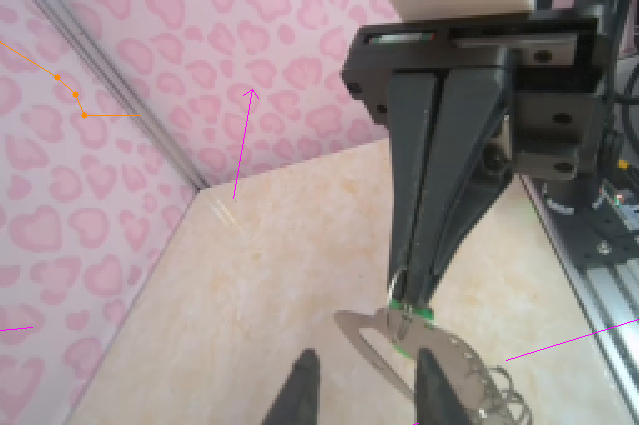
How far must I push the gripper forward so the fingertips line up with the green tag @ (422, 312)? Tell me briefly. The along-axis distance from the fingertips to the green tag @ (422, 312) works out to 1 in.
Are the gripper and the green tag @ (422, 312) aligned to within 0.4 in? no
